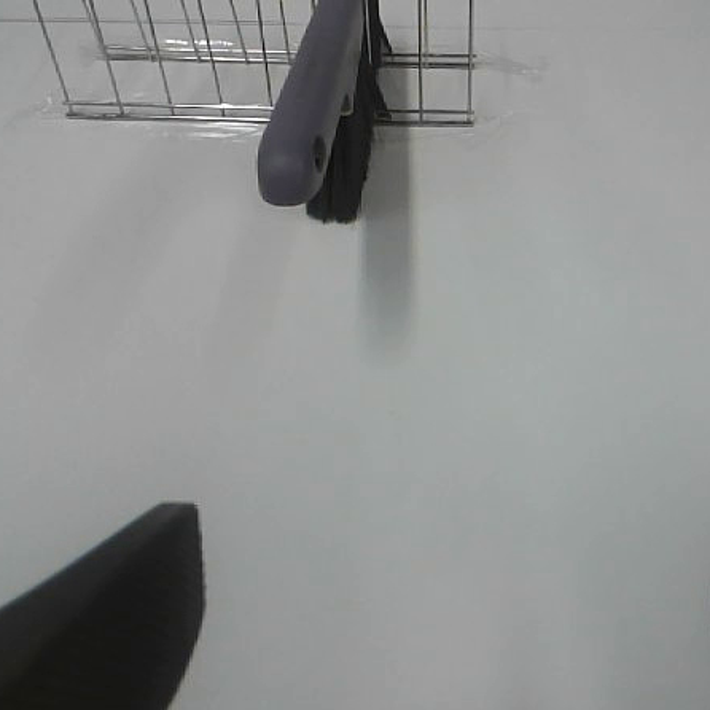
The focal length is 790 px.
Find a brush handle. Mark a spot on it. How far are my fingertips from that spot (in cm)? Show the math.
Where the fingertips would meet: at (463, 561), depth ≈ 12.0 cm
Brush handle: at (319, 91), depth ≈ 38.9 cm
Ahead = object depth - fingertip depth = 38.9 - 12.0 = 26.9 cm
Right of the fingertips ≈ -7.0 cm
Down from the fingertips ≈ -15.9 cm
Total distance = √(ahead² + right² + down²) = √(26.9² + (-7.0)² + (-15.9)²) = 32.0 cm
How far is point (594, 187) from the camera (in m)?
0.555
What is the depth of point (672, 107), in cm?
62.2
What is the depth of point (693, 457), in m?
0.412
